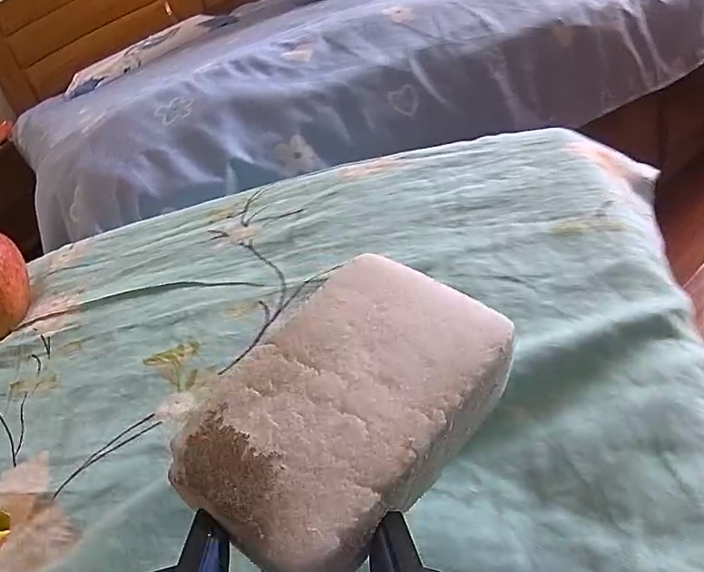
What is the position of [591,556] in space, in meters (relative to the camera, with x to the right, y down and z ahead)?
(0.067, 0.069, 0.129)

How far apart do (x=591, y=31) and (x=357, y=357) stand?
0.818 meters

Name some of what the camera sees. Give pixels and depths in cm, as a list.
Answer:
- bedspread [555,486]: 15.2 cm
- blue bed [374,69]: 58.9 cm
- white foam block [342,413]: 11.5 cm

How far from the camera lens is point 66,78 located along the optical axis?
205.7 cm

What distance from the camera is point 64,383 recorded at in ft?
0.935

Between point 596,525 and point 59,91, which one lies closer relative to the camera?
point 596,525

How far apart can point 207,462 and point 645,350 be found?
0.154 meters

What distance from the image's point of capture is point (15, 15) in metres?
1.871

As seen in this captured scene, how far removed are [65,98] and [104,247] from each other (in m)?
1.745

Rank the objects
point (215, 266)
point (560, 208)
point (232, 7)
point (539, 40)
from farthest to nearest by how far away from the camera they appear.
point (232, 7)
point (539, 40)
point (215, 266)
point (560, 208)

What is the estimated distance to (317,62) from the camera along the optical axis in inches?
23.19

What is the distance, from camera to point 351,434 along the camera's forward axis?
111 mm

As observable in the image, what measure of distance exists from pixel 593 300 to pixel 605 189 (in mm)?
96

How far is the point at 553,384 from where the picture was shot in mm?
180

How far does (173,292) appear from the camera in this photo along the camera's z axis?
0.323m

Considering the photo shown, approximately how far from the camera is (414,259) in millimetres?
270

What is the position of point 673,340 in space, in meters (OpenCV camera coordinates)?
(0.120, 0.015, 0.182)

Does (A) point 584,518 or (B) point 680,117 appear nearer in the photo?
(A) point 584,518
